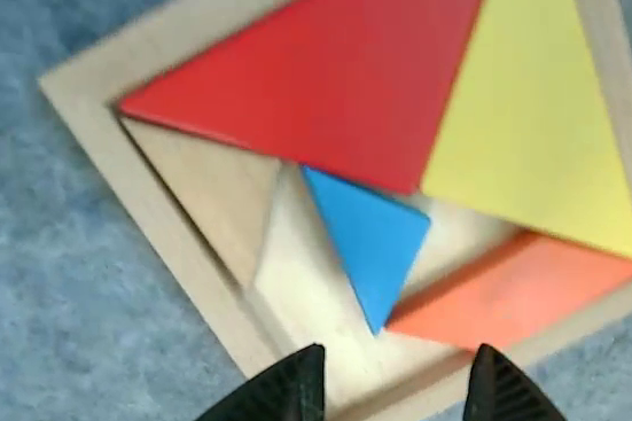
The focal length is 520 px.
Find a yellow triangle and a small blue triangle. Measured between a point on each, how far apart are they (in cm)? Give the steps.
Yellow triangle: pixel (530, 126), depth ≈ 12.4 cm
Small blue triangle: pixel (375, 247), depth ≈ 12.9 cm
Offset across the image ≈ 4.6 cm
Depth offset = 12.9 - 12.4 = 0.5 cm
Total distance = √(offset across the image² + depth offset²) = √(4.6² + 0.5²) = 4.6 cm
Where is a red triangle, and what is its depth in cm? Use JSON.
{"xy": [324, 80], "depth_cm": 11.3}
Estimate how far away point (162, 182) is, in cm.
11.9
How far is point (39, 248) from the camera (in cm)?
12.5
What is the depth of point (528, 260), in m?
0.136
